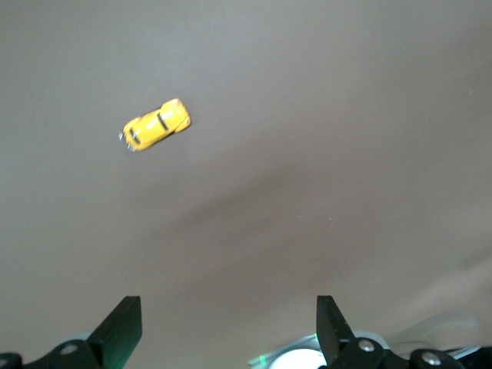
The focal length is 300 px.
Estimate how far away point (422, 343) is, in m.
0.71
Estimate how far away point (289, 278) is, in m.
0.61
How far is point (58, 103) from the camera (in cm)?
46.1
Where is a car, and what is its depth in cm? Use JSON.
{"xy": [155, 124], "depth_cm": 45.7}
